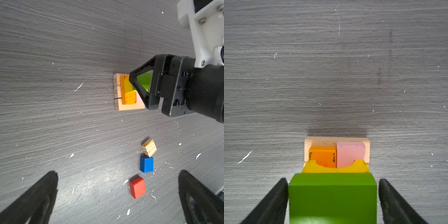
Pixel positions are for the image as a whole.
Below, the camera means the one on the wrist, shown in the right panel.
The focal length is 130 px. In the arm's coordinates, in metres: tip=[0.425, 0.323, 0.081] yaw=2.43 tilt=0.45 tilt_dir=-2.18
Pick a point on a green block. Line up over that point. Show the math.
Green block: at (332, 196)
Spot straight below the gripper: (335, 184)
Gap right in the picture ≈ -0.002 m
Gap up in the picture ≈ -0.001 m
Picture right, in the arm's axes = (cos(yaw), sin(yaw)) = (cos(2.43), sin(2.43)) = (-0.757, 0.653)
Picture up, in the arm's axes = (-sin(yaw), cos(yaw)) = (-0.653, -0.757)
Move = gap right × picture right + gap up × picture up = -0.002 × (-0.757, 0.653) + (-0.001) × (-0.653, -0.757) = (0.002, -0.001) m
Target = tip + move = (0.425, 0.323) + (0.002, -0.001) = (0.427, 0.322) m
Length of the move = √(0.002² + (-0.001)²) = 0.002 m
Lined up already (within 0.02 m)? 0.002 < 0.02, so yes
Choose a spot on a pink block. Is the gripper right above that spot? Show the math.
Pink block: at (350, 153)
Spot straight below the gripper: (335, 184)
Gap right in the picture ≈ 0.014 m
Gap up in the picture ≈ 0.010 m
Picture right, in the arm's axes = (cos(yaw), sin(yaw)) = (cos(2.43), sin(2.43)) = (-0.757, 0.653)
Picture up, in the arm's axes = (-sin(yaw), cos(yaw)) = (-0.653, -0.757)
Move = gap right × picture right + gap up × picture up = 0.014 × (-0.757, 0.653) + 0.010 × (-0.653, -0.757) = (-0.017, 0.002) m
Target = tip + move = (0.425, 0.323) + (-0.017, 0.002) = (0.408, 0.325) m
Length of the move = √((-0.017)² + 0.002²) = 0.017 m
Lined up (within 0.02 m)? 0.017 < 0.02, so yes
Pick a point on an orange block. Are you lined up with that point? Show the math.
Orange block: at (322, 156)
Spot straight below the gripper: (335, 184)
Gap right in the picture ≈ -0.015 m
Gap up in the picture ≈ 0.008 m
Picture right, in the arm's axes = (cos(yaw), sin(yaw)) = (cos(2.43), sin(2.43)) = (-0.757, 0.653)
Picture up, in the arm's axes = (-sin(yaw), cos(yaw)) = (-0.653, -0.757)
Move = gap right × picture right + gap up × picture up = -0.015 × (-0.757, 0.653) + 0.008 × (-0.653, -0.757) = (0.006, -0.016) m
Target = tip + move = (0.425, 0.323) + (0.006, -0.016) = (0.431, 0.307) m
Length of the move = √(0.006² + (-0.016)²) = 0.017 m
Lined up (within 0.02 m)? 0.017 < 0.02, so yes
